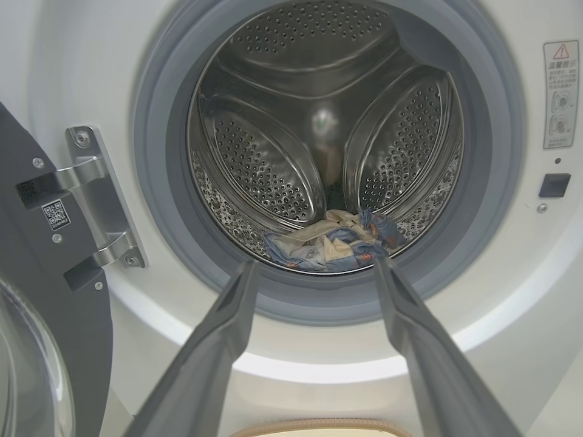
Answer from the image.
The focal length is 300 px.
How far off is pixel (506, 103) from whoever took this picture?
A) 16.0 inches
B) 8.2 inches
B
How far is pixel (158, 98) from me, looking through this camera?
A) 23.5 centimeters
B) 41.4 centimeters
A
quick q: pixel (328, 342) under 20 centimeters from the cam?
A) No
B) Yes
A
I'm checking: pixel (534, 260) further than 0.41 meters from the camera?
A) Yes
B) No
B
